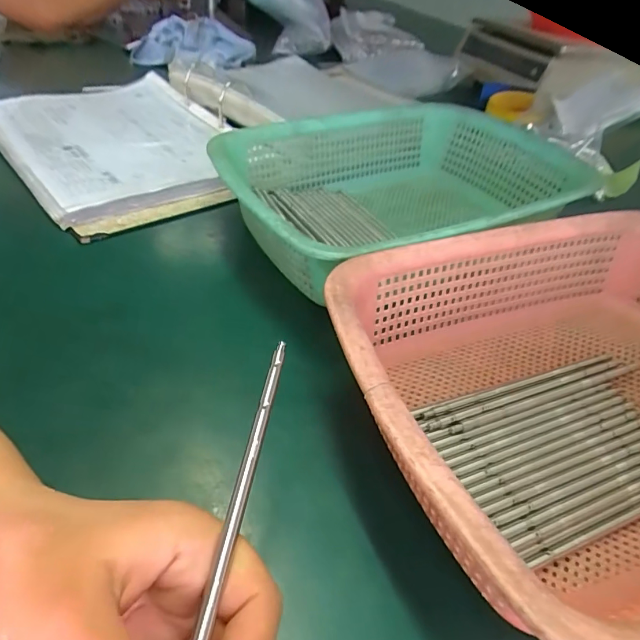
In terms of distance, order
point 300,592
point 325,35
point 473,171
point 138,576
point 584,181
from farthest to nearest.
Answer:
point 325,35, point 473,171, point 584,181, point 300,592, point 138,576

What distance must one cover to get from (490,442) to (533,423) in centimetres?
3.3

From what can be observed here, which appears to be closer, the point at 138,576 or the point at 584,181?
the point at 138,576

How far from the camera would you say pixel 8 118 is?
0.498 m

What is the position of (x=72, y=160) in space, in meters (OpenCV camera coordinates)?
(-0.250, -0.161, 0.457)

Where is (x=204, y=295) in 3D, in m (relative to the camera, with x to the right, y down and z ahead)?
(-0.098, -0.020, 0.385)

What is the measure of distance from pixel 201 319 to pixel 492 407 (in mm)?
234

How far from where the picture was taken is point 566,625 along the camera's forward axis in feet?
0.446

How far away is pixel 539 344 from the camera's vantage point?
0.333 meters

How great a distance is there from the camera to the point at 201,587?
15.1 centimetres

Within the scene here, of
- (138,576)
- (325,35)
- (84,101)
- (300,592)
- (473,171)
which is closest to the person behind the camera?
(138,576)

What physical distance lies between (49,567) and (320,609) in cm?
12.1

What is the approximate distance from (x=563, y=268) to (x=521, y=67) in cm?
53.1

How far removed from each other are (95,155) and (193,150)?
9.9 centimetres

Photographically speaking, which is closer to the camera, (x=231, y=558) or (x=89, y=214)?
(x=231, y=558)

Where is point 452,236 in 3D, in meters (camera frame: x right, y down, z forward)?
(0.087, -0.055, 0.299)

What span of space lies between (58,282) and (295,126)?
0.848 feet

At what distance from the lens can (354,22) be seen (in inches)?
36.47

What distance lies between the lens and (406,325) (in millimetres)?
312

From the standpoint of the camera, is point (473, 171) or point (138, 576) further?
point (473, 171)

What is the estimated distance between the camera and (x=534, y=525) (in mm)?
218

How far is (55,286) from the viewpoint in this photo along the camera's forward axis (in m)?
0.362

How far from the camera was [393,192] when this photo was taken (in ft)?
1.632
